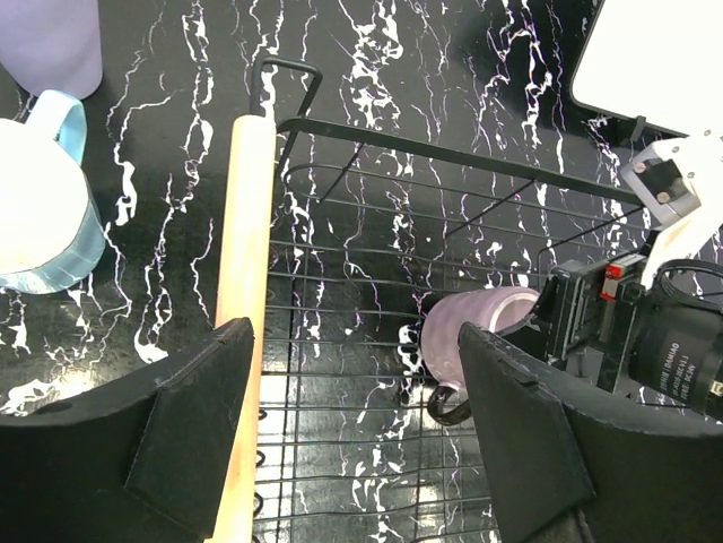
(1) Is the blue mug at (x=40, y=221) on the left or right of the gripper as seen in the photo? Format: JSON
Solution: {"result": "left"}
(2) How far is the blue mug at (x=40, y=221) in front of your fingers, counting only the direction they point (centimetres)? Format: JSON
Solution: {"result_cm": 8.2}
